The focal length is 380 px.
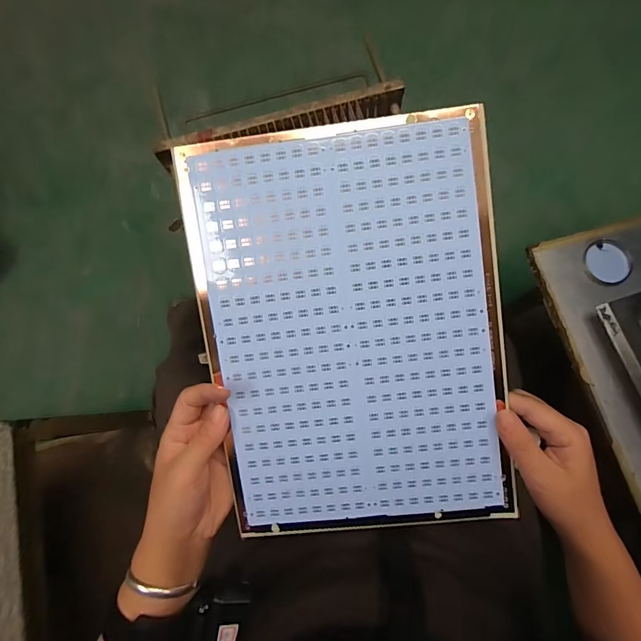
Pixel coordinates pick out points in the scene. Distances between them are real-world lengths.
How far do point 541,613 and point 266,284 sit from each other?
428 mm

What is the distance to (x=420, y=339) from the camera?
289mm

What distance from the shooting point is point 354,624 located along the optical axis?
0.340 metres

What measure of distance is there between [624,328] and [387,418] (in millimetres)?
319

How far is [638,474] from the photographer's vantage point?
1.354 feet

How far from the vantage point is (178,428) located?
31.1 centimetres

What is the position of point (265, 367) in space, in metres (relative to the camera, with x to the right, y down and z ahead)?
(-0.042, 0.037, 0.306)

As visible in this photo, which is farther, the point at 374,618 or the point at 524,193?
the point at 524,193

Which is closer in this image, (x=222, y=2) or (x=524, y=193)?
(x=524, y=193)

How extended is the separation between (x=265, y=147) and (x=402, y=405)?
223 mm

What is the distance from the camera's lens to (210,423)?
310 mm

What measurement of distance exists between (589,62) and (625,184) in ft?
1.272

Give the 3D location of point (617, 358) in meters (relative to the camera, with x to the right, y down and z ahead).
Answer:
(0.346, 0.044, 0.424)

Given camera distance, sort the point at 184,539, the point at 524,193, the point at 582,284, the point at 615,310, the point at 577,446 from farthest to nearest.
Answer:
the point at 524,193
the point at 582,284
the point at 615,310
the point at 184,539
the point at 577,446

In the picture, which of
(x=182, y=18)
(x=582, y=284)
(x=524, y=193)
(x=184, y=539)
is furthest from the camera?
(x=182, y=18)

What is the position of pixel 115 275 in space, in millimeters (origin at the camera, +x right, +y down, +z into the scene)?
(-564, -128, 1090)

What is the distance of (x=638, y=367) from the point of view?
407 mm

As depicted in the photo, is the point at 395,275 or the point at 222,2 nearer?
the point at 395,275

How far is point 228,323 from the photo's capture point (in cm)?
30.4

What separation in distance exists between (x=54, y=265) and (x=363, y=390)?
1.072 meters

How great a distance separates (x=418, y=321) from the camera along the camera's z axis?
0.941 feet

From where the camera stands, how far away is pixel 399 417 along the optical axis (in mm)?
302

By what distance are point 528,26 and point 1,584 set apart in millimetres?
1710
